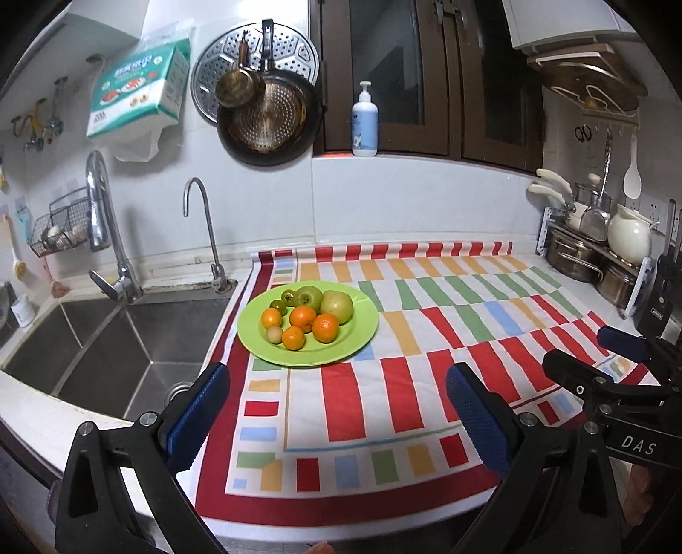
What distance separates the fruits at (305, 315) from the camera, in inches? ~14.7 inches
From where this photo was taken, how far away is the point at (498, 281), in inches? ~20.8 inches
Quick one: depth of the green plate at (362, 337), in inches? ~14.2 inches
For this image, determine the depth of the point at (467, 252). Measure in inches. ~25.7 inches
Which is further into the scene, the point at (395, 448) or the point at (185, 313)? the point at (185, 313)
